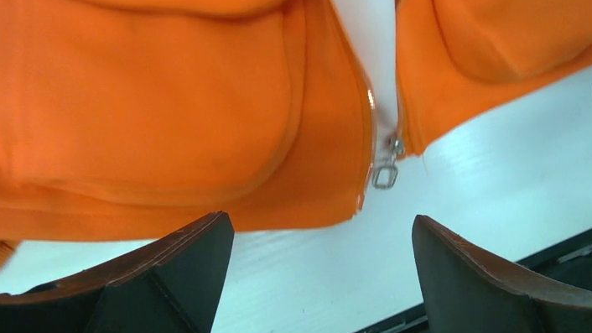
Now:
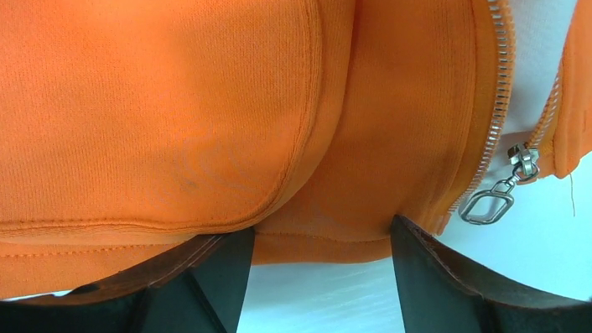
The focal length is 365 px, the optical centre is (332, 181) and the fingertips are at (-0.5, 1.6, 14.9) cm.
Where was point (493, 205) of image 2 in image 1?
[389, 174]
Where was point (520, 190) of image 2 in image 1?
[398, 163]
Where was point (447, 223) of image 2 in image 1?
[366, 188]
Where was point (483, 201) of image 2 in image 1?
[383, 172]
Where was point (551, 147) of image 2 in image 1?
[408, 138]
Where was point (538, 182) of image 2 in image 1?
[407, 158]
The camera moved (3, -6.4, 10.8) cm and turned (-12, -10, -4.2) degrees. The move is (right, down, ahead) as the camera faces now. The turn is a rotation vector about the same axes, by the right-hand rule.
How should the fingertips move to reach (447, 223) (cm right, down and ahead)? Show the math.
In image 1: (366, 188)
Lens distortion: small
With the camera's turn undone = (366, 188) rotated by (12, 10, 4.2) degrees = (436, 115)
Parallax in y = 115 - 223 = -108 px
Pixels from centre = 115 - 181 = -66 px
Depth = (focal length * move down - pixels from centre * move ahead) / parallax = (365 * (-6.4) - (-66) * 10.8) / (-108) = (-2336 - (-712.8)) / (-108) = -1623.2 / (-108) = 15.0 cm
Right of the camera = (x - centre x) * depth / focal length = (447 - 332) * 15.0 / 365 = 4.7 cm
Down from the camera = (y - centre y) * depth / focal length = (223 - 181) * 15.0 / 365 = 1.7 cm
Offset = (right, down, depth) - fingertips = (4.7, 1.7, 15.0) - (-0.5, 1.6, 14.9) = (5.2, 0.1, 0.1) cm
Would the fingertips close on that exact spot? no
